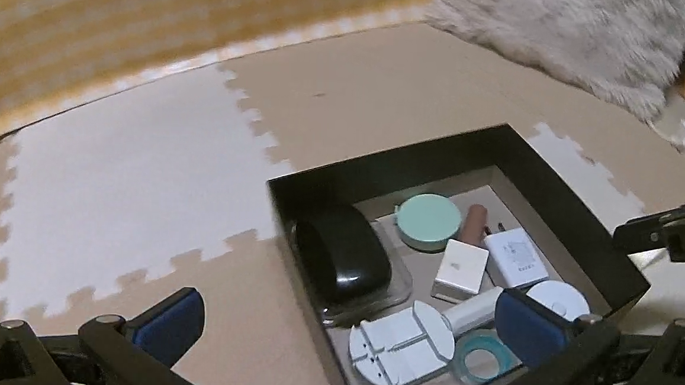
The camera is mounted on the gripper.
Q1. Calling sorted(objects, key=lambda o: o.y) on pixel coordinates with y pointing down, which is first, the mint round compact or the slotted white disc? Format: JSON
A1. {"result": "the mint round compact"}

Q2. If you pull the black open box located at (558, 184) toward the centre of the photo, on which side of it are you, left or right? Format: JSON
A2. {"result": "left"}

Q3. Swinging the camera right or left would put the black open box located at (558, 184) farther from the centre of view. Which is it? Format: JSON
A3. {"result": "left"}

